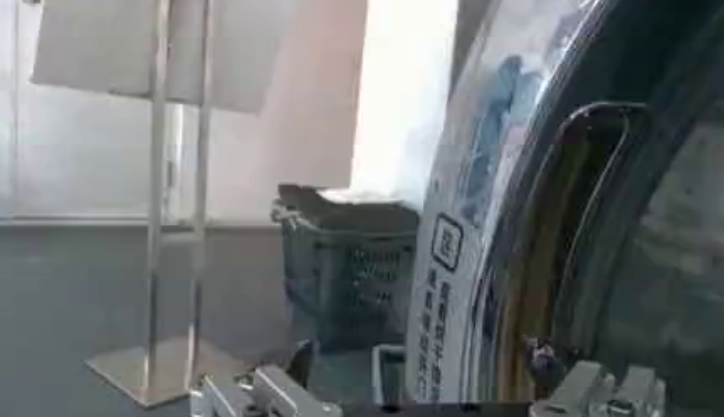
the spot at pixel [36, 258] further from lens than the spot at pixel [303, 205]
1: No
2: Yes
=> 2: Yes
ok so the spot at pixel [10, 205] and the spot at pixel [370, 128], which one is further away from the camera in this shot
1: the spot at pixel [10, 205]
2: the spot at pixel [370, 128]
=> 1: the spot at pixel [10, 205]
Pick the nearer of the spot at pixel [212, 311] and the spot at pixel [514, 115].
1: the spot at pixel [212, 311]
2: the spot at pixel [514, 115]
=> 2: the spot at pixel [514, 115]
how far away is the spot at pixel [131, 236] from the camera in this shot
1: 1.71 m
2: 2.96 m
=> 2: 2.96 m
How far is the spot at pixel [36, 258] located from the spot at pixel [370, 128]?
1: 0.81 m
2: 0.44 m
3: 1.48 m
4: 2.71 m
=> 3: 1.48 m
